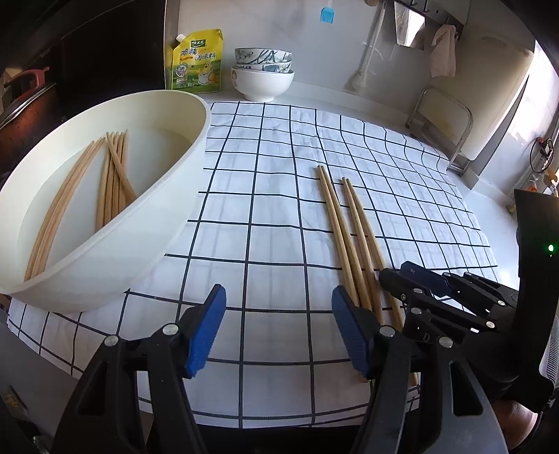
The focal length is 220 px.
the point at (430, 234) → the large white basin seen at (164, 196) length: 0.291 metres.
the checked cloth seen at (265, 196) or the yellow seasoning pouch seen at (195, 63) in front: The checked cloth.
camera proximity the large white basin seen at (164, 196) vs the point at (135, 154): The large white basin seen at (164, 196).
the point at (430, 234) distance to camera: 0.231 metres.
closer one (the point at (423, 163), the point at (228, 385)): The point at (228, 385).
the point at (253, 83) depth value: 0.341 metres.
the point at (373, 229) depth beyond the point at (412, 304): 0.098 metres.
